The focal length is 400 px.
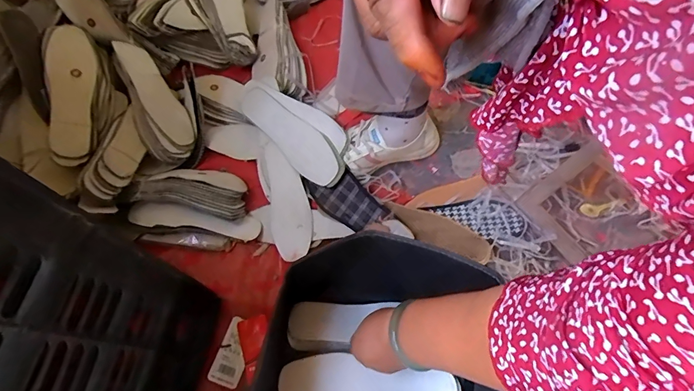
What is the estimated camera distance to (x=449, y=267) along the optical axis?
0.499m

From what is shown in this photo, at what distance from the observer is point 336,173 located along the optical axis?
0.646 meters

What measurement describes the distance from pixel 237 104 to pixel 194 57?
0.177 m

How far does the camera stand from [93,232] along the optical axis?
32.6 centimetres

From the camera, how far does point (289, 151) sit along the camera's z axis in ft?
2.292

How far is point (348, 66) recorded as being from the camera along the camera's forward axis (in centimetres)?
49.3

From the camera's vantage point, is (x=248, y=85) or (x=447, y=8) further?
(x=248, y=85)

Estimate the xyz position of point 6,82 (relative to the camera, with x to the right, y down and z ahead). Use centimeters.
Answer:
(-59.3, -19.7, 68.7)

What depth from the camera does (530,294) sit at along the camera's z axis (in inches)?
11.21

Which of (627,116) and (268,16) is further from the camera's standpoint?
(268,16)

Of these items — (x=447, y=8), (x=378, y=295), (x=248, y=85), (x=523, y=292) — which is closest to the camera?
(x=447, y=8)

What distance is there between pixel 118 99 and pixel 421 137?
57.6cm

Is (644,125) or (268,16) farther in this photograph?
(268,16)

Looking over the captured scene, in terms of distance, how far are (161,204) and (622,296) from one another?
63.7cm

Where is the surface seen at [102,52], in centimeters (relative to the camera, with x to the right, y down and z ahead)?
(-46.5, -27.1, 75.1)

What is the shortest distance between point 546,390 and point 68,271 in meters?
0.355

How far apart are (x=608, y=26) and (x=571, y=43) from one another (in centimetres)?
1.5

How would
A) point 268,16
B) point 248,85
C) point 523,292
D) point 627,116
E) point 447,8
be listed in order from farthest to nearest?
1. point 268,16
2. point 248,85
3. point 523,292
4. point 627,116
5. point 447,8

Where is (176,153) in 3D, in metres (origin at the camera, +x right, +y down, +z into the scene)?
(-0.297, -0.073, 0.688)

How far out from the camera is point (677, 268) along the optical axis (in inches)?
6.59

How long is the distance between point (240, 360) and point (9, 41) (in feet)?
2.176

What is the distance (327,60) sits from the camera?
0.821 m

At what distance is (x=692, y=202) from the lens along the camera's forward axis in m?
0.175
